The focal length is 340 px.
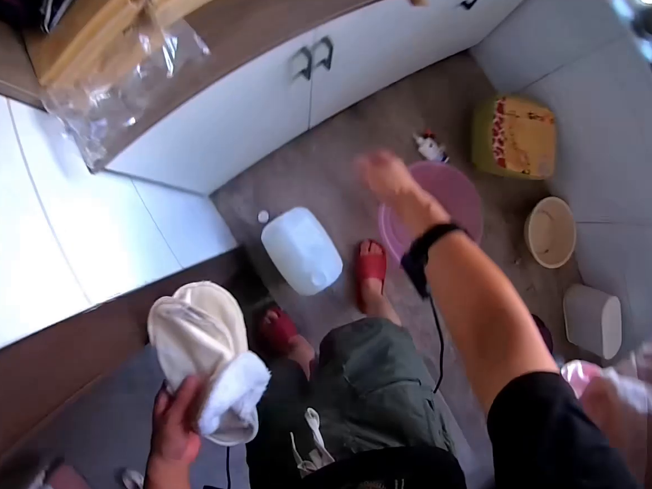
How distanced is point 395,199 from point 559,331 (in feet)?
4.35

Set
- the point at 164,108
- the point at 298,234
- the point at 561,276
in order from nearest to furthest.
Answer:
1. the point at 164,108
2. the point at 298,234
3. the point at 561,276

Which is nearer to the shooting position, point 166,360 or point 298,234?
point 166,360

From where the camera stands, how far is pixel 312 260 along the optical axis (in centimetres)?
84.8

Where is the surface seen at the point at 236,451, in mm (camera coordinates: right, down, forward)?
(-171, 402, 562)

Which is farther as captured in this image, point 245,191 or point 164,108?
point 245,191

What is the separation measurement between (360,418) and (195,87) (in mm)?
568

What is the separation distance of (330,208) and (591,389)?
979 mm

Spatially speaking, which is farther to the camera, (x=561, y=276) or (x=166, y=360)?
(x=561, y=276)

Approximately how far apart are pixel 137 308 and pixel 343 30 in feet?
1.76

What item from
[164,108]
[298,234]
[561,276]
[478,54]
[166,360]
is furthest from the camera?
[561,276]

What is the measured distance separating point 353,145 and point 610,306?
116.7cm

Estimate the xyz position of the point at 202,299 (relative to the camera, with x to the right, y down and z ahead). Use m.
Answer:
(-0.155, 0.069, 0.404)

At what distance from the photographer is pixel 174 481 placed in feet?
0.98

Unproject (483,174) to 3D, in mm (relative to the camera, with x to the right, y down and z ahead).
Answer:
(572, -256, 1128)

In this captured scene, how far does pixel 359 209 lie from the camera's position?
45.40 inches

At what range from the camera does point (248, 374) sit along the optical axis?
0.36 meters

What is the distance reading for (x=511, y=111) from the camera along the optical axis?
96.5cm

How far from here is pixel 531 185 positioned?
109.7 cm

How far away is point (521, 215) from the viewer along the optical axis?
3.783 feet

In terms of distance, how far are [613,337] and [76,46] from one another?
172.9 cm

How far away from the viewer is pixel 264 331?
1.11 meters

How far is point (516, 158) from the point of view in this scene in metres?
0.99
